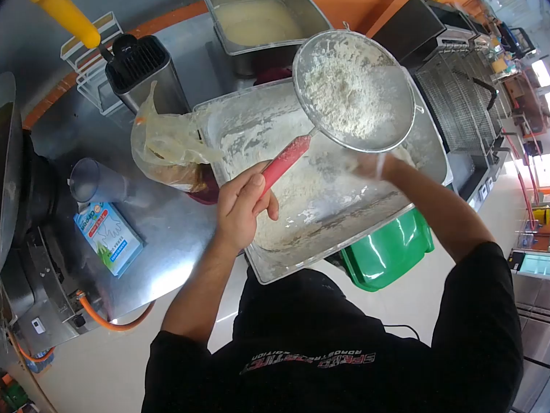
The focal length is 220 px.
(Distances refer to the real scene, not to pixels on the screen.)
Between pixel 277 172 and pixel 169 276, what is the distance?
0.363 metres

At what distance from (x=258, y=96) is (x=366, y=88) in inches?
7.87

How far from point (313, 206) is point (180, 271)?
1.121 feet

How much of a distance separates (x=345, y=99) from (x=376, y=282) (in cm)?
61.4

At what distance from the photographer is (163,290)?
45.2 centimetres

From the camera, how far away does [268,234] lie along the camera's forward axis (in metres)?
0.474

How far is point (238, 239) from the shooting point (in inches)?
10.95

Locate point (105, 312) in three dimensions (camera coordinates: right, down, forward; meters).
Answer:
(-0.452, 0.281, 0.414)

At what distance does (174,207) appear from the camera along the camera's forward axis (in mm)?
472

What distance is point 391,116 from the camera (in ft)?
1.125

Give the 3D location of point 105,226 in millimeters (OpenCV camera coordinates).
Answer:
(-385, 46, 398)

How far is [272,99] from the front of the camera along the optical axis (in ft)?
1.330

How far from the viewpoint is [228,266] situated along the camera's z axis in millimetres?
309

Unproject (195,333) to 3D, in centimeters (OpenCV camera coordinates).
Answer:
(-14.0, 22.2, 32.5)

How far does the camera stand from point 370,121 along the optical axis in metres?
0.348

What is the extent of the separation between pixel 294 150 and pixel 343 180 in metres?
0.287

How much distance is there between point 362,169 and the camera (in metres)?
0.416
